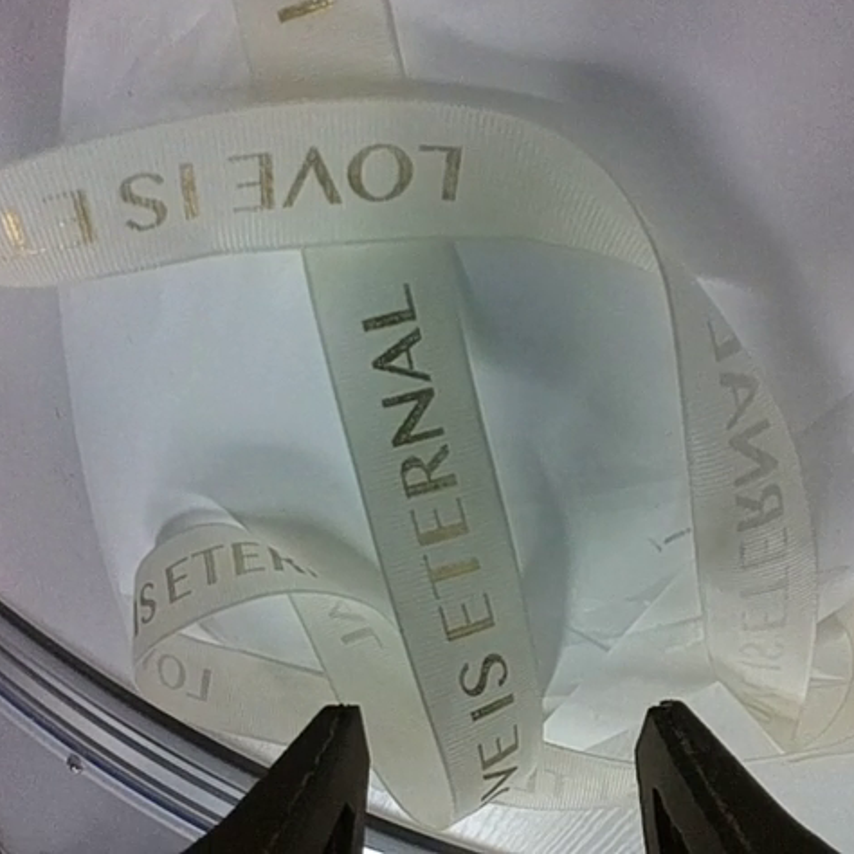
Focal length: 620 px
Query: To get the paper at (838, 170) straight ahead of the gripper, up or down in its camera view?
a: up
b: down
Result: a
Query: Tell me the sideways distance I'd have to cover to line up with the paper at (838, 170).
a: left 7.4 centimeters
b: right 7.4 centimeters
Result: b
Query: How far should the end effector advance along its axis to be level with the ribbon at (415, 458)?
a: 3.3 centimeters
b: 5.7 centimeters
Result: a
Query: how far forward along the tool axis is the paper at (838, 170) relative to the finger tips
a: 4.1 centimeters
b: 11.5 centimeters
c: 2.4 centimeters
d: 6.9 centimeters
Result: d
Query: Tell me whether the ribbon at (415, 458) sits left of the fingers.
a: No
b: Yes
Result: b
Query: Camera frame question: should the TCP go up or down to point at the ribbon at (415, 458)?
a: up
b: down
Result: a
